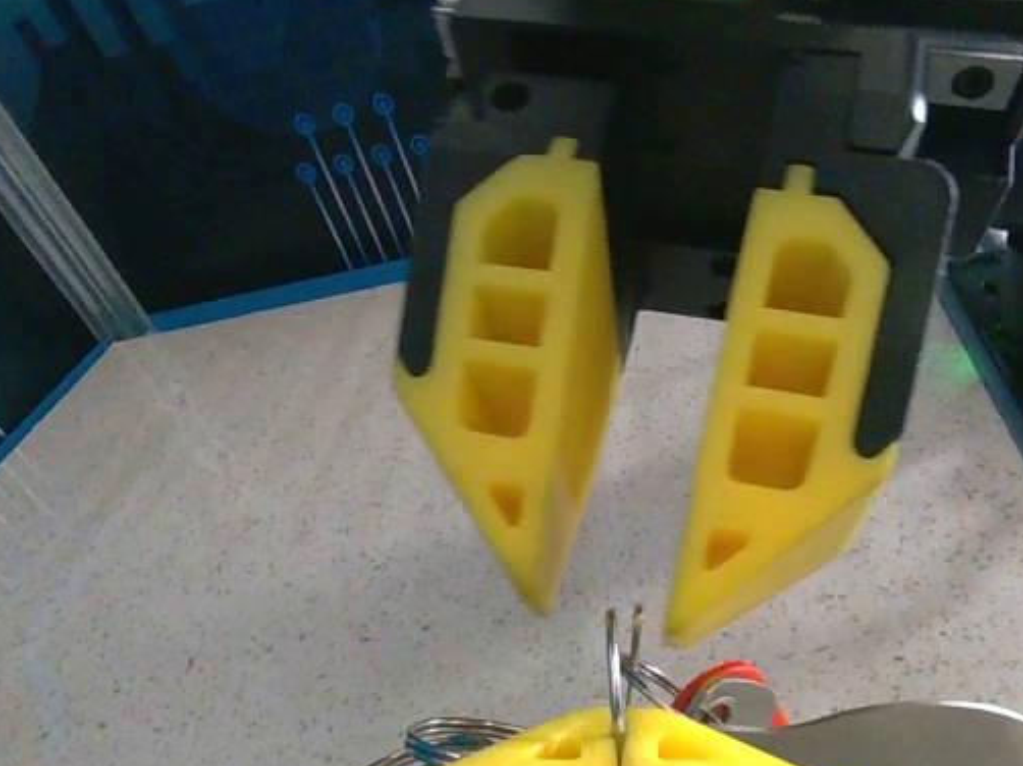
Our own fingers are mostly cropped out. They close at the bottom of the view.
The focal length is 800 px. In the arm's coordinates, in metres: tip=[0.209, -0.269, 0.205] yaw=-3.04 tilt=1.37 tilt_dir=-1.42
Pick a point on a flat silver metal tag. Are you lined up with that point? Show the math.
Flat silver metal tag: at (1017, 758)
Where the gripper would land if it went straight down: below the image
Error right in the image ~ 0.054 m
Error up in the image ~ 0.017 m
Image right, in the arm's axes = (cos(yaw), sin(yaw)) = (cos(-3.04), sin(-3.04)) = (-0.995, -0.101)
Image up, in the arm's axes = (-sin(yaw), cos(yaw)) = (0.101, -0.995)
Move = error right * image right + error up * image up = 0.054 * (-0.995, -0.101) + 0.017 * (0.101, -0.995) = (-0.052, -0.022) m
Target = tip + move = (0.209, -0.269) + (-0.052, -0.022) = (0.157, -0.291) m
Length of the move = sqrt((-0.052)**2 + (-0.022)**2) = 0.056 m
Lined up (within 0.02 m)? 0.056 >= 0.02, so no
